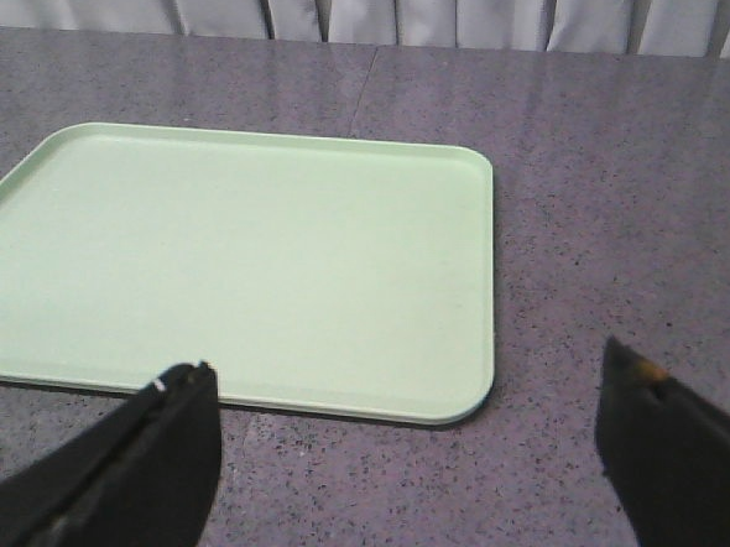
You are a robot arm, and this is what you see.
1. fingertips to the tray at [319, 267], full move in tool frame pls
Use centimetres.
5.4cm to the left, 9.4cm down, 27.9cm forward
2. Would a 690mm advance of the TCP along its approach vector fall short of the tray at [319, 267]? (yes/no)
no
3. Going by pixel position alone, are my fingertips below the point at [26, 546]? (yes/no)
no
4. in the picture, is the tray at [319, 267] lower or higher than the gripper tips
higher
